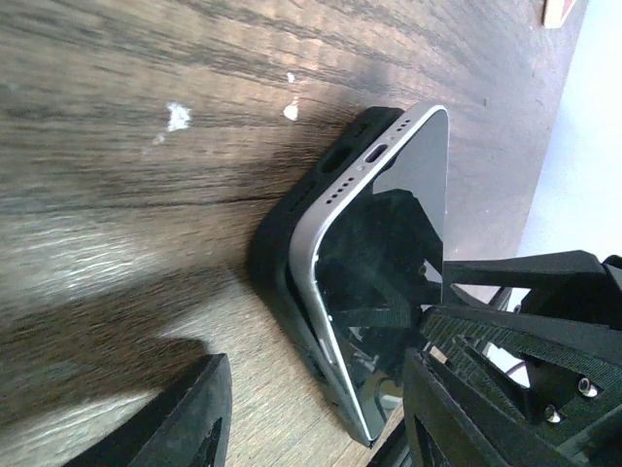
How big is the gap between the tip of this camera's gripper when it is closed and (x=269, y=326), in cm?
2.3

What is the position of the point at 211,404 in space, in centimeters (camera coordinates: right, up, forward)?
(-2.1, -3.4, 7.7)

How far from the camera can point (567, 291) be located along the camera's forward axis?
0.18m

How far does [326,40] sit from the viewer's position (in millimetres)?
99

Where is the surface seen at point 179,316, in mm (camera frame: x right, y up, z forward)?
(-30, -17, 83)

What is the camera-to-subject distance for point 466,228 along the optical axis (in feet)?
0.94

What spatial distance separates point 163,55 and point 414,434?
9.2cm

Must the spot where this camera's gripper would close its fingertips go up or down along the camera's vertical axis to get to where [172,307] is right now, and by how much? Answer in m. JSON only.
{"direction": "up", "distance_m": 0.020}

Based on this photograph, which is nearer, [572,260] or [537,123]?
[572,260]

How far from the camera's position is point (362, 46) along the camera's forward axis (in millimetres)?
113

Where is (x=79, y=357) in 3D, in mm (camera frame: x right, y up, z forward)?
(-42, -21, 67)

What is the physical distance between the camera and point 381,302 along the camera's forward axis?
13.0cm

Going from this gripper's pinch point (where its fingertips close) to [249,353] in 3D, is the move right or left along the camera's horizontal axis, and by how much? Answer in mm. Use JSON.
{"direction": "left", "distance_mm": 19}

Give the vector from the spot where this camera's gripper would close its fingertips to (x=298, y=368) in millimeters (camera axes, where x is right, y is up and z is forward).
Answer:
(-6, -11, 37)

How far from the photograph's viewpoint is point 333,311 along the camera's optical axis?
0.10 m

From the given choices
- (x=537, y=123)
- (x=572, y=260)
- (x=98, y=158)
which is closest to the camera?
(x=98, y=158)

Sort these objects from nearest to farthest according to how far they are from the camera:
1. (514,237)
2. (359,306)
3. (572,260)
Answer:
(359,306) → (572,260) → (514,237)

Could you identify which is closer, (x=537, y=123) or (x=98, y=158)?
(x=98, y=158)

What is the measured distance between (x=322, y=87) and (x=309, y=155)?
0.061ft

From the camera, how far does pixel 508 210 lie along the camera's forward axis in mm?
433

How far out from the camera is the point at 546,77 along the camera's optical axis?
413 millimetres

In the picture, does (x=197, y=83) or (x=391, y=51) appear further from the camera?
(x=391, y=51)

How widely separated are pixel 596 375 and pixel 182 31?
0.549 feet

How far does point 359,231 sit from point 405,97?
0.234ft

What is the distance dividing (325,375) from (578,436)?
0.355 feet

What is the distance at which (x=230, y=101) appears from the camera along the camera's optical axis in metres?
0.08

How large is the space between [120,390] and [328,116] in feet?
0.28
